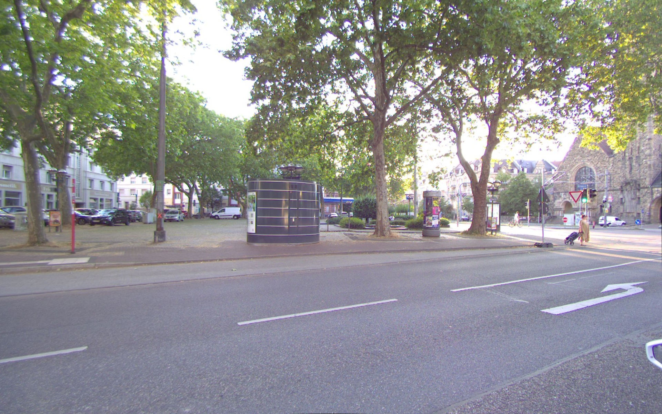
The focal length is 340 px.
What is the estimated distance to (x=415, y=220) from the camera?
2744 cm

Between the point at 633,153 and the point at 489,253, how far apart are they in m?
70.2

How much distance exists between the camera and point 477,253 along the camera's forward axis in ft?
44.3

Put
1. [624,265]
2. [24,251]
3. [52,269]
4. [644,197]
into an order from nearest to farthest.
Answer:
1. [52,269]
2. [624,265]
3. [24,251]
4. [644,197]

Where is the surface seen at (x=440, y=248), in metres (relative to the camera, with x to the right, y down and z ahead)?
(4.91, 1.70, 15.54)

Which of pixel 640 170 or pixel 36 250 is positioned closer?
pixel 36 250

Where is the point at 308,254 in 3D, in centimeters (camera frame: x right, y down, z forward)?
(-93, 161, 1258)

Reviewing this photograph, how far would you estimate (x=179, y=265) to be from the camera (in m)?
9.99

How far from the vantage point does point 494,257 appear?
482 inches

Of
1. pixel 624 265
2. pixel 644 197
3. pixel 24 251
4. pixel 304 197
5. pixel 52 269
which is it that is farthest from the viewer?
pixel 644 197

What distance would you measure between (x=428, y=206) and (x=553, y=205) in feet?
231

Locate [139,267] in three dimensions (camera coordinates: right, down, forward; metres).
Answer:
(-5.47, 1.58, 9.56)

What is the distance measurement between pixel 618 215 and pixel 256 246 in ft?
251

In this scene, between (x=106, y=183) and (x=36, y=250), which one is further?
(x=106, y=183)

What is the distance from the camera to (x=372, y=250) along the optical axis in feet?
47.3

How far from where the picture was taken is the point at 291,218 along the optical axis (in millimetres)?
14712

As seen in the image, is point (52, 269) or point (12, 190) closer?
point (52, 269)

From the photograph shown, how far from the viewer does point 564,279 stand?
7.83 metres

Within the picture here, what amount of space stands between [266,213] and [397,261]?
6138 mm

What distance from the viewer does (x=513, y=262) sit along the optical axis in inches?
432

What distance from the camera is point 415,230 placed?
78.5ft

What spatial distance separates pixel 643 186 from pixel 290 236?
7349 centimetres

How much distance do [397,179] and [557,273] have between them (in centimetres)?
5165
